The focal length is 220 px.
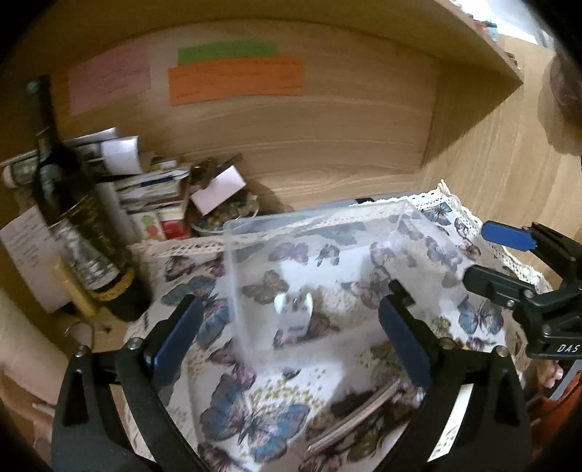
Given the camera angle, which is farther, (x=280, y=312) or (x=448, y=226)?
(x=448, y=226)

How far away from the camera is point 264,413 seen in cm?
15.1

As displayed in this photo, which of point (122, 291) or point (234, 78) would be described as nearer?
point (122, 291)

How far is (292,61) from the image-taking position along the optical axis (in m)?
0.265

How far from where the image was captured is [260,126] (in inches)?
12.66

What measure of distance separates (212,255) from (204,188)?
89 millimetres

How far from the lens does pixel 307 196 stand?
1.411 ft

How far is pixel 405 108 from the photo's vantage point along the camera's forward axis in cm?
36.6

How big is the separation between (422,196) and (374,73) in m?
0.274

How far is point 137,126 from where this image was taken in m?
0.248

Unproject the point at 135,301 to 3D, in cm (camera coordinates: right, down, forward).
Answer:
(-18.5, 8.0, 21.1)

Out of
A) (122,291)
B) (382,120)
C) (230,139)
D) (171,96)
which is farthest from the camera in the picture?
(382,120)

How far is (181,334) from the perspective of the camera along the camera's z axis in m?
0.080

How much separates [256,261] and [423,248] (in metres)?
0.236

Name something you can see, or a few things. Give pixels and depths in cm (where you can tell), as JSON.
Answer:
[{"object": "clear plastic storage box", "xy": [233, 276]}, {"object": "butterfly-print cloth", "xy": [255, 421], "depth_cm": 14.4}, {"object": "dark wine bottle", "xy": [69, 203]}, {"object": "white plug adapter", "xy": [294, 310], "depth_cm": 20.9}, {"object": "wooden back wall", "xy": [327, 145], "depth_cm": 37.9}]

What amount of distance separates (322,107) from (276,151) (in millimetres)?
111

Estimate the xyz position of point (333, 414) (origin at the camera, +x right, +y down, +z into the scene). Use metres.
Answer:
(0.038, 0.162, 0.151)

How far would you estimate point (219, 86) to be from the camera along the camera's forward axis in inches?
10.25
